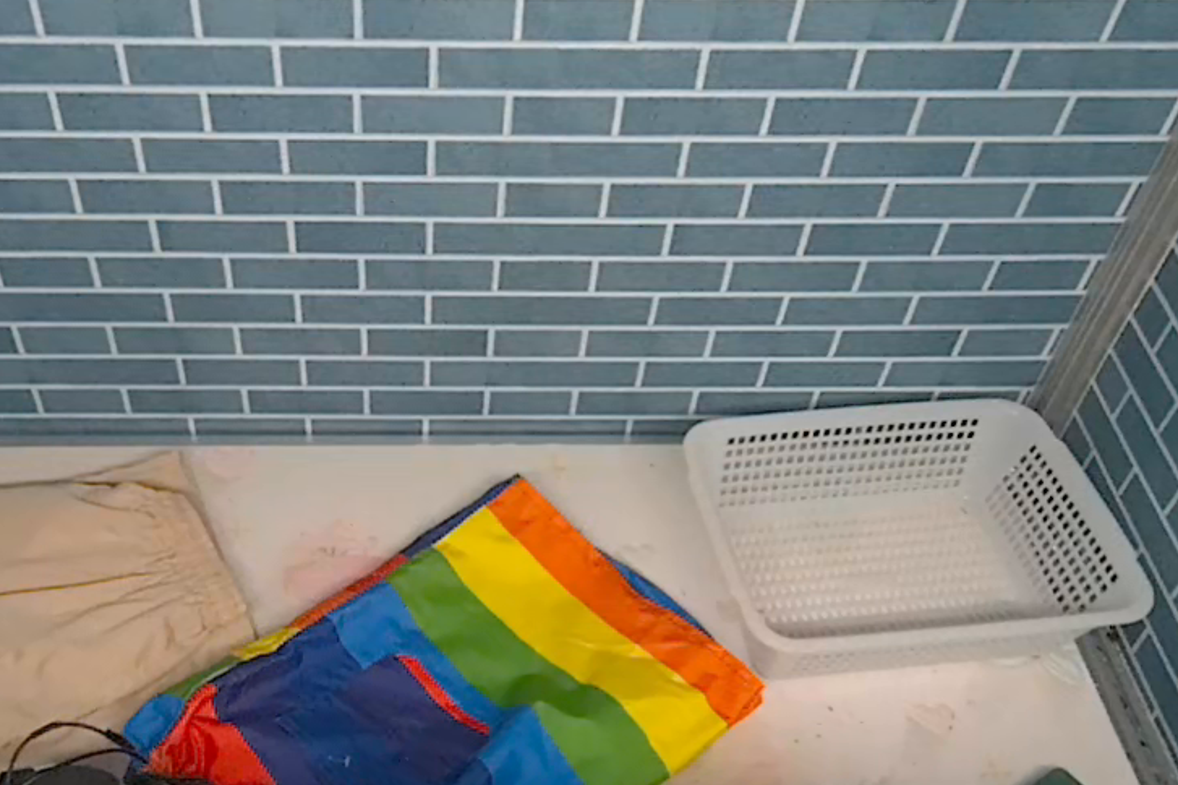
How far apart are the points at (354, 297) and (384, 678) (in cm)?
36.8
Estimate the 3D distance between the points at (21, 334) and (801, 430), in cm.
76.3
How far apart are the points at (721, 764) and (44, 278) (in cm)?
75.5
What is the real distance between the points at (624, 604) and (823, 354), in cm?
34.7
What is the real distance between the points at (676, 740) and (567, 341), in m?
0.417
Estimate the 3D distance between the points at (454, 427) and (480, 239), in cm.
24.2
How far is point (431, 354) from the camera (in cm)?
118.4
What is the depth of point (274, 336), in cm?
117.5
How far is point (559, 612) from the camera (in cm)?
110.5
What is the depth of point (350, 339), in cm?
118.0
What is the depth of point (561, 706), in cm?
98.8
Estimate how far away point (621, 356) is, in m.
1.198
